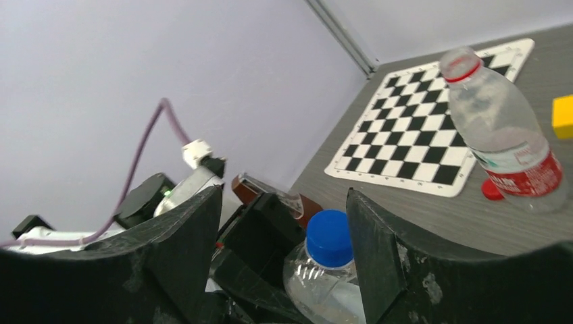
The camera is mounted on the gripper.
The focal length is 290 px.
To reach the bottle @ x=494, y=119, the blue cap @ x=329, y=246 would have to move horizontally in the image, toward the right.
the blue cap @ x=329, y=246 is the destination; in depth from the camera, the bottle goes closer
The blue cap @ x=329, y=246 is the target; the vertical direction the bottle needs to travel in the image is down.
